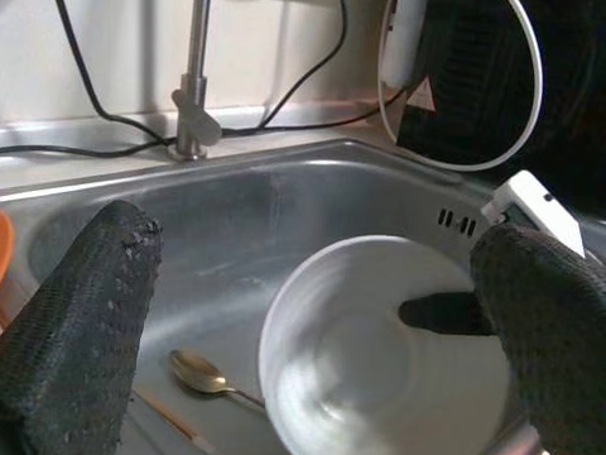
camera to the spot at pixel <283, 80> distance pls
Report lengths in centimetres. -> 70.0
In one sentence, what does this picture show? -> The picture shows a gripper over a metal sink that holds a white bowl and a spoon.
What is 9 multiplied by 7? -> 9 multiplied by 7 is 63.
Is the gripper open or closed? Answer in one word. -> Open
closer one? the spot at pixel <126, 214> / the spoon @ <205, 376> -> spot at pixel <126, 214>
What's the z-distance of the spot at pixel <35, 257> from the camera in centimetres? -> 35.2
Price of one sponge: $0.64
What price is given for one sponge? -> $0.64
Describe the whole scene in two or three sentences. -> A round white bowl and a gold-coloured spoon are in a stainless steel sink, with a metal faucet behind them. Dark, textured gripper fingers reach in from the left and right sides. Black cables run along the back of the sink, and a white cable loops in front of a dark panel at the upper right.
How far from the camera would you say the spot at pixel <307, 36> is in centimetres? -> 70.0
